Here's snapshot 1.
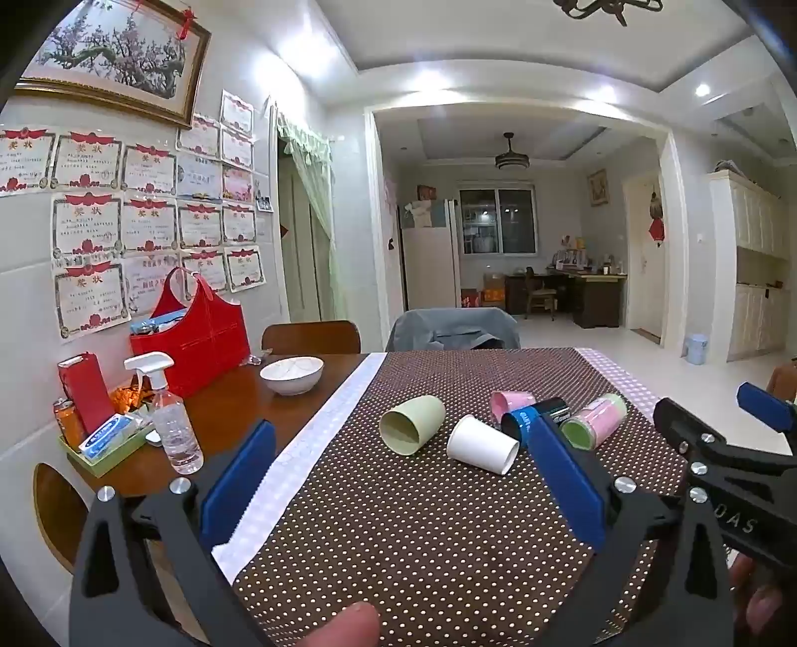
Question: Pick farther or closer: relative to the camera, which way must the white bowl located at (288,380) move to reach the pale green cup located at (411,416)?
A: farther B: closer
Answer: B

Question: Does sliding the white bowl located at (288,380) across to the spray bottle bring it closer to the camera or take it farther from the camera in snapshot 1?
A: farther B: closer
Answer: B

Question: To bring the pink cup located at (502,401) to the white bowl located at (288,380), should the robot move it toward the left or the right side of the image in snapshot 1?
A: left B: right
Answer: A

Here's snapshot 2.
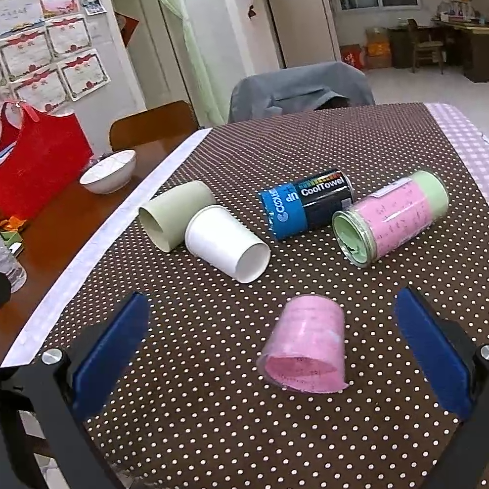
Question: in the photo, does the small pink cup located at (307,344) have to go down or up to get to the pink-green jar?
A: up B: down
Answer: A

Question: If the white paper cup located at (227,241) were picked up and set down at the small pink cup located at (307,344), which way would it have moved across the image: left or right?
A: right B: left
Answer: A

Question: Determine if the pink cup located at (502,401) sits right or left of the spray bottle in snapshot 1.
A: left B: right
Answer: B

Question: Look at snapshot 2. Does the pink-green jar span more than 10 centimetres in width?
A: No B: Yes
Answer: A

